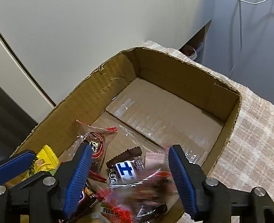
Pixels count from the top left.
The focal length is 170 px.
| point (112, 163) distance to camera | 179 millimeters. |
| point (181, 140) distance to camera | 209 millimeters. |
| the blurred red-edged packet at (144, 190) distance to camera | 165 millimeters. |
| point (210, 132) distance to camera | 207 millimeters. |
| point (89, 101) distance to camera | 226 millimeters. |
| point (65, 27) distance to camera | 208 millimeters. |
